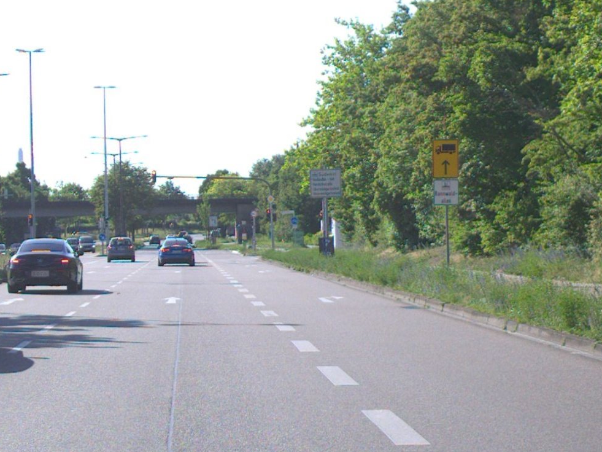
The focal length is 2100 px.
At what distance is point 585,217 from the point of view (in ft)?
180

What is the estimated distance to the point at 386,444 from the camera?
15.4m

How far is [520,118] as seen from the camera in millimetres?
65681

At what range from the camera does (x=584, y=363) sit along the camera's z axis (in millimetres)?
24640

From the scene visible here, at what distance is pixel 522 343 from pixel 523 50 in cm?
3668

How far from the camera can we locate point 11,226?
74.5 m

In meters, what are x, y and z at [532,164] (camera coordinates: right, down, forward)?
(7.23, -1.88, 65.86)

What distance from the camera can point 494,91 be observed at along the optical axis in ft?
217

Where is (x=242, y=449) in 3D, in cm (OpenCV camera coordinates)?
(-42, 160, 1507)

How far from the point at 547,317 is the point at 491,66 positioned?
34532 mm

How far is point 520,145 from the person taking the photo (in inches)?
2568

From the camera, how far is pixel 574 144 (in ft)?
190

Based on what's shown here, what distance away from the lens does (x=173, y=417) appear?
17.8 m

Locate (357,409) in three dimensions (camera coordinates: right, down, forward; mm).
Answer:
(496, 1598, 18398)

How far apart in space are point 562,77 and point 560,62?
1.28 ft
